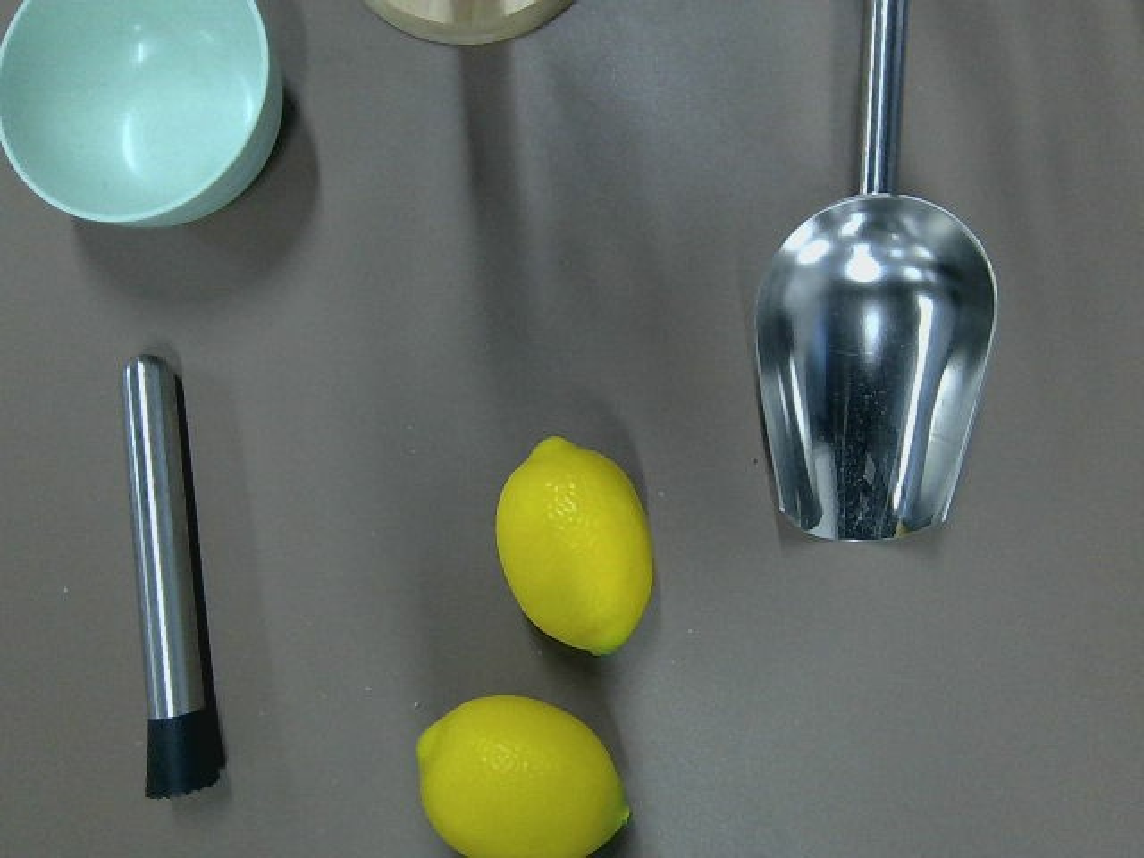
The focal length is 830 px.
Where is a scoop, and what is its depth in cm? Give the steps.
Pixel: (876, 308)
Endpoints: (769, 269), (991, 269)
Size in the image = 991 - 769 = 222 px
Physical size ≈ 8.8 cm
Distance = focal length * physical size / size in the image = 830 * 8.8 / 222 = 32.9 cm
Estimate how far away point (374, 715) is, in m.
0.394
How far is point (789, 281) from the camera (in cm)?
35.1
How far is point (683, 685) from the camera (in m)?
0.378
